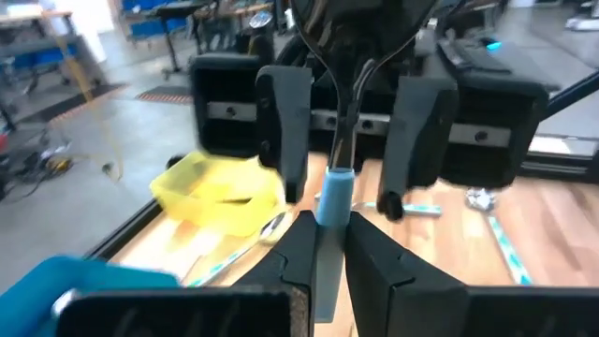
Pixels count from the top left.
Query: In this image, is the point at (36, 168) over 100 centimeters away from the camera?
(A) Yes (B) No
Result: (A)
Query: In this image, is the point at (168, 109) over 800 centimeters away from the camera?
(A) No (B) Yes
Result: (A)
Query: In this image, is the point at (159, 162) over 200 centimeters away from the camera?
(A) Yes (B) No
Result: (A)
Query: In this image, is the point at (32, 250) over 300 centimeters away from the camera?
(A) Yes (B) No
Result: (B)
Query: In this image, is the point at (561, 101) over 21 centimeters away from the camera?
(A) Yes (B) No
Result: (A)
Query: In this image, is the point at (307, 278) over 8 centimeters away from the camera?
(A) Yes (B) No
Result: (B)
